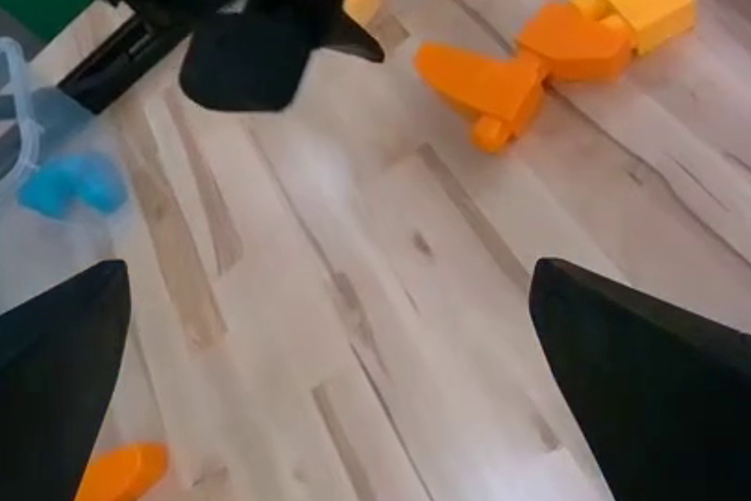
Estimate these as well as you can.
> What forward advance puts the fingertips level with the orange block at (128, 470)? (in cm)
26.0 centimetres.
> Say whether the arm needs to shift left or right to align with the orange block at (128, 470).
Left.
> wrist view, how much up or down to line the jaws with the orange block at (128, 470)? (in cm)
Down 31.1 centimetres.
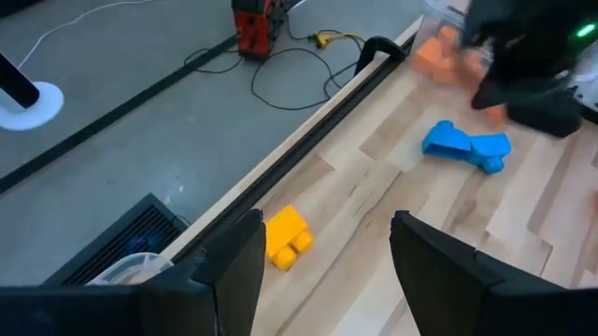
> What forward advance puts the fingertips level with the blue block at (482, 149)? (in cm)
35.0 centimetres.
> Say whether the arm needs to shift left or right to align with the blue block at (482, 149).
Right.
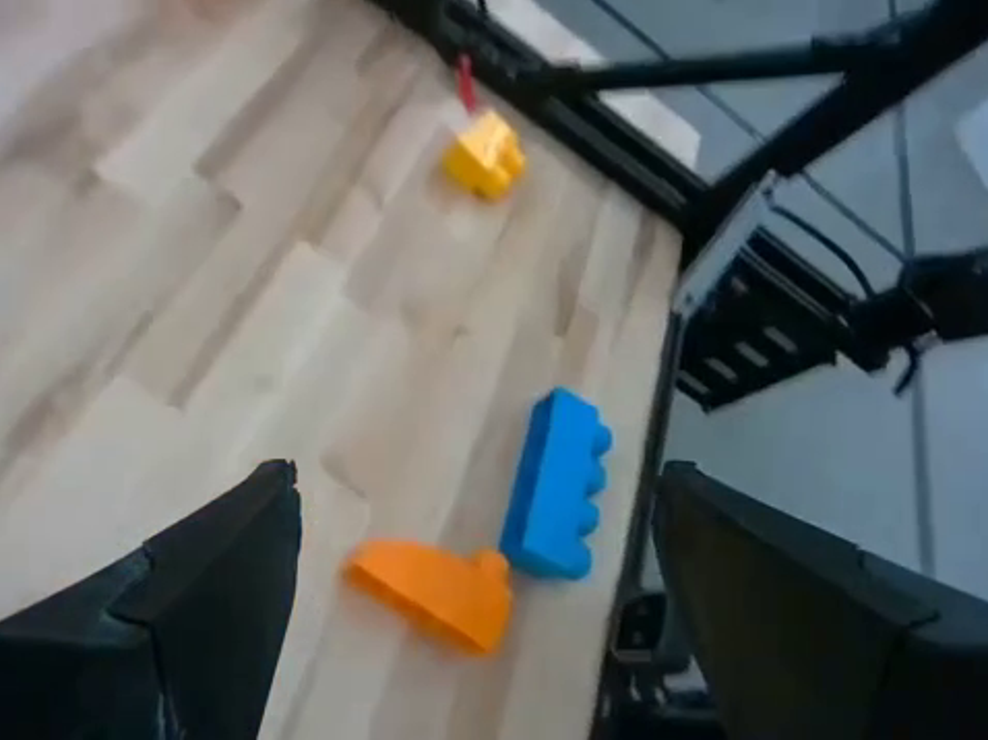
> What forward advance puts the fingertips level with the blue block at (559, 478)? (in cm)
30.9 centimetres.
> Say whether the arm needs to shift left or right to align with the blue block at (559, 478).
Right.
